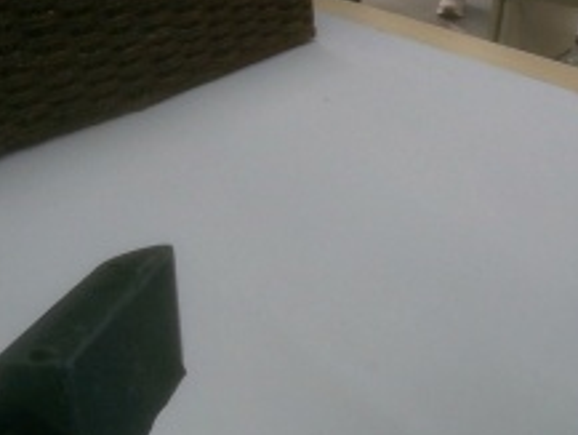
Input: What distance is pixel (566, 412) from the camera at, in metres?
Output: 0.215 m.
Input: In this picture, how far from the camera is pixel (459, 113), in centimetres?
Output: 41.3 cm.
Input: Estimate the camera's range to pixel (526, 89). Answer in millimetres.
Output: 439 mm.
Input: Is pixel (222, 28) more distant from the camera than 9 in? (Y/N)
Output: Y.
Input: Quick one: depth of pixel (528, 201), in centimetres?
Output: 32.5 cm.
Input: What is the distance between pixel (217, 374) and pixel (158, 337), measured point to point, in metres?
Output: 0.157 m.
